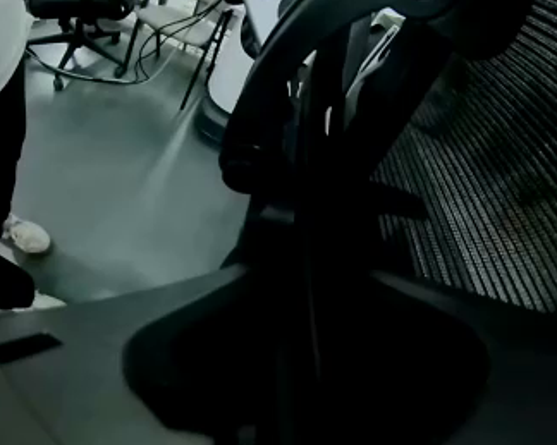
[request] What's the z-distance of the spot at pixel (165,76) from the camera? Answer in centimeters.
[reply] 150 centimeters, roughly.
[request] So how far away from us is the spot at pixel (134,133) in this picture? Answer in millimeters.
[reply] Close to 1216 millimeters.
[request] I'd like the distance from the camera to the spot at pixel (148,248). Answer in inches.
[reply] Estimated at 40 inches.
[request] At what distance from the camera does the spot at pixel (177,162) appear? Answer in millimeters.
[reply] Roughly 1257 millimeters.
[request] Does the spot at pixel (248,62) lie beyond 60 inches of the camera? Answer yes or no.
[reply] no
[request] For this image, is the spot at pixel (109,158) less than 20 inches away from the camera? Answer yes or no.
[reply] no
